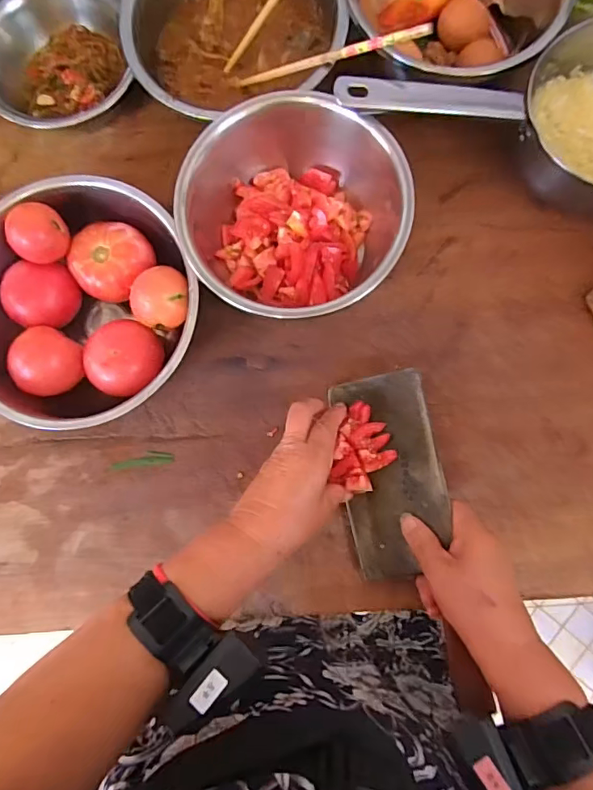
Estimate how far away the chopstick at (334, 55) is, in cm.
42.5
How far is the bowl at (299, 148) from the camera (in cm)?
44.3
